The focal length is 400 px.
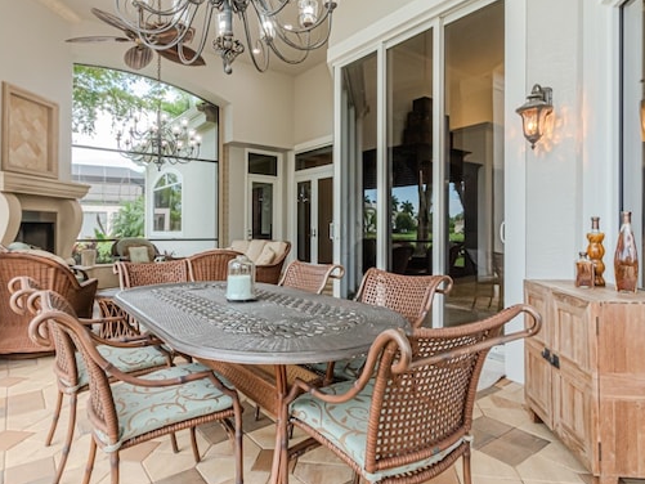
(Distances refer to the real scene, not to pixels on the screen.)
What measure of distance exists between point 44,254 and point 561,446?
4011mm

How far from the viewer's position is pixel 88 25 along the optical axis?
253 inches

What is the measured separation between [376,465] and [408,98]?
12.2 feet

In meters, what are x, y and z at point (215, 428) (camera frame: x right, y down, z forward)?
(-0.58, 1.01, 2.20)

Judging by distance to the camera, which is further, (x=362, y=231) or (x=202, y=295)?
(x=362, y=231)

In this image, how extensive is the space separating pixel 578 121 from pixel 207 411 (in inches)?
108

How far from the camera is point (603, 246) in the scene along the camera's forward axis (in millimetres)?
2186

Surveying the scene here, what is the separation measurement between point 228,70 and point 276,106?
19.7ft

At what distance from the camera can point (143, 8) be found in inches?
96.3

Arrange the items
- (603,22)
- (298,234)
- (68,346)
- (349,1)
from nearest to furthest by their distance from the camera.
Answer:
1. (68,346)
2. (603,22)
3. (349,1)
4. (298,234)

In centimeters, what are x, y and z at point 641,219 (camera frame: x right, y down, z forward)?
(183, -13, 225)

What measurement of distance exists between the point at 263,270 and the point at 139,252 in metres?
2.90

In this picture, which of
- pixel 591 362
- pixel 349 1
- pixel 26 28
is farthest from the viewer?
pixel 26 28

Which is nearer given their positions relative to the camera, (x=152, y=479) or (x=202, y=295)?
(x=152, y=479)

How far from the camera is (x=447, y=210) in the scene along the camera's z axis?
3605 mm

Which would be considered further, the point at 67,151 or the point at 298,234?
the point at 298,234

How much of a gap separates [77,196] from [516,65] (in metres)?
6.28

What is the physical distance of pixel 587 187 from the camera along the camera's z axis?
2.54m

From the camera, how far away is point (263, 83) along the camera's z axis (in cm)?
836

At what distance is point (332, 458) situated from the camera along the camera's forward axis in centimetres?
192

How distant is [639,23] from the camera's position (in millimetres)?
2288

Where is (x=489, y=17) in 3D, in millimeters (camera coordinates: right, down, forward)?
(1408, -1892, 3260)

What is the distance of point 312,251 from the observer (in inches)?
322
